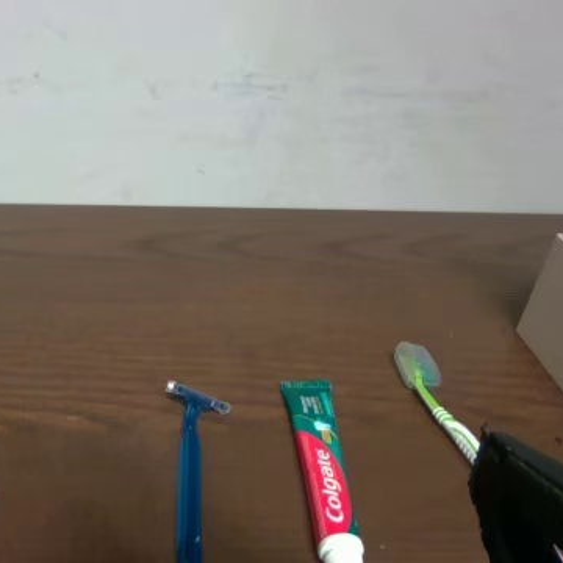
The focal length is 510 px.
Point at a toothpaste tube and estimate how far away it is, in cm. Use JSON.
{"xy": [305, 393], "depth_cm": 34.1}
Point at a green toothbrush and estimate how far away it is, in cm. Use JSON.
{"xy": [416, 366], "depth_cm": 36.6}
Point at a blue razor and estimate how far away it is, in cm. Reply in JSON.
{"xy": [202, 404], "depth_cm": 33.8}
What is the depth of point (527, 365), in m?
0.391
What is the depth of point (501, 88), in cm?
56.4
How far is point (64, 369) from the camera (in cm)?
36.5
